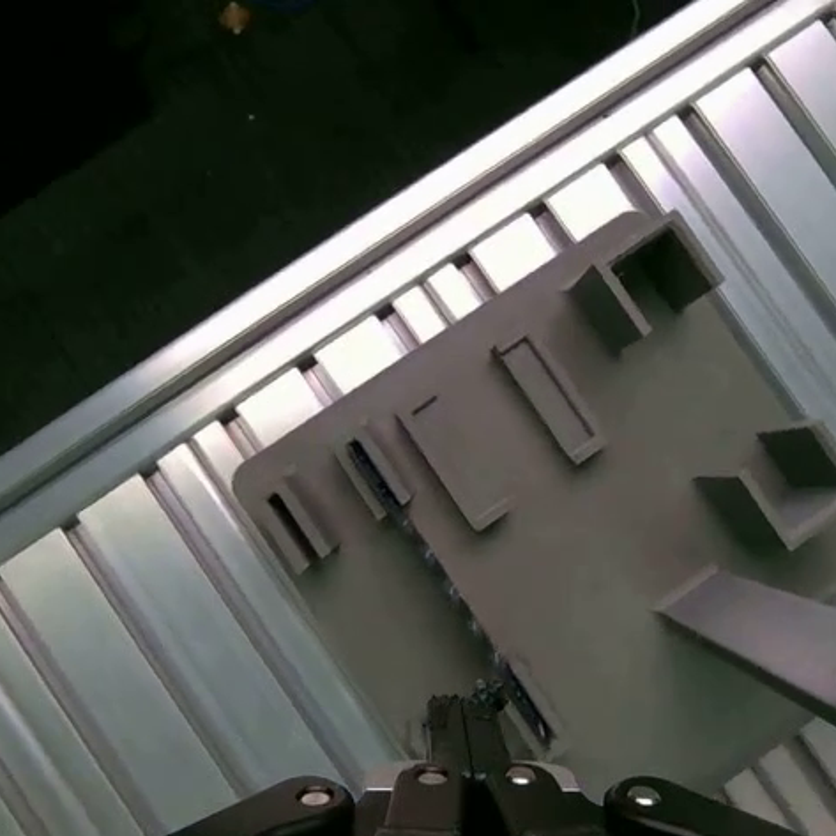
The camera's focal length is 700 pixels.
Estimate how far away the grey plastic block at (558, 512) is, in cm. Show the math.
Real size: about 21.9 cm
Edge pixels: (440, 332), (731, 776)
Size in pixels = sqrt((731 - 440)^2 + (776 - 332)^2) = 531 px
Distance from the camera = focal length * real size / size in pixels = 700 * 21.9 / 531 = 28.9 cm
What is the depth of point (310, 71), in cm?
114.0
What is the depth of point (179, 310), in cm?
109.0
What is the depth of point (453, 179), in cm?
29.9
